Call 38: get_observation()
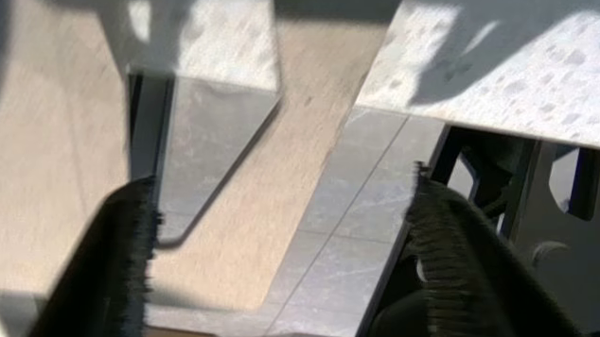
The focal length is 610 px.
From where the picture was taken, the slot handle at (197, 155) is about 6 inches away.
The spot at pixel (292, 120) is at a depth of 5 inches.
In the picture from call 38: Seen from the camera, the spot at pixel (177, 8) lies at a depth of 4 inches.
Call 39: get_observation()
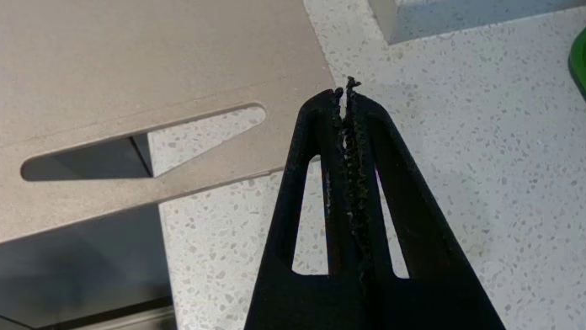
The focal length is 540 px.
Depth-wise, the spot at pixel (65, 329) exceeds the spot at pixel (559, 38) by 32 inches.
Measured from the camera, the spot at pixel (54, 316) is 40 inches away.
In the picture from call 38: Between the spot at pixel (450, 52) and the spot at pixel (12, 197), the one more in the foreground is the spot at pixel (450, 52).
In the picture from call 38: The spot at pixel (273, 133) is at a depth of 5 inches.
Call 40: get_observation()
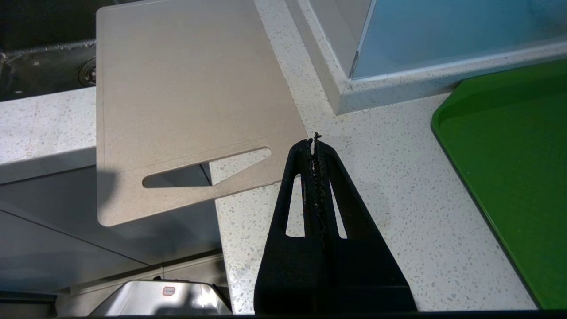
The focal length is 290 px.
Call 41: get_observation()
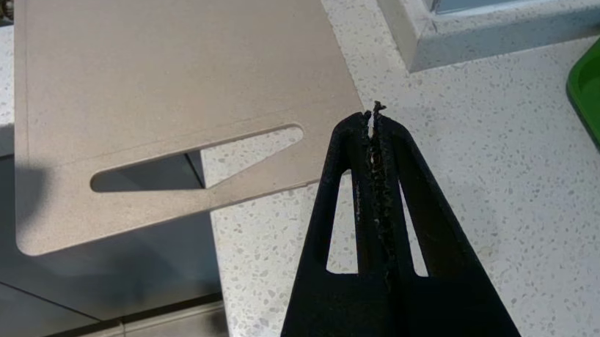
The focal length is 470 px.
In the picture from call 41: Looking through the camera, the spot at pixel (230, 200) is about 13 inches away.
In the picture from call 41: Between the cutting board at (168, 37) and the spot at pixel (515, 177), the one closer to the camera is the spot at pixel (515, 177).
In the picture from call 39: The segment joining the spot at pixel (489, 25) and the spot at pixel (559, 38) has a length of 2 inches.
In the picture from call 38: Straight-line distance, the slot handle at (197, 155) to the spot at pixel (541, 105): 3 inches.
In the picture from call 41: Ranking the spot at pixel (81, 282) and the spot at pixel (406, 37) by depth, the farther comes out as the spot at pixel (81, 282).
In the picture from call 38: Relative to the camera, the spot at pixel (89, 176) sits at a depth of 6 inches.
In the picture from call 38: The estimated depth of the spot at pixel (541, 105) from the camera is 6 inches.
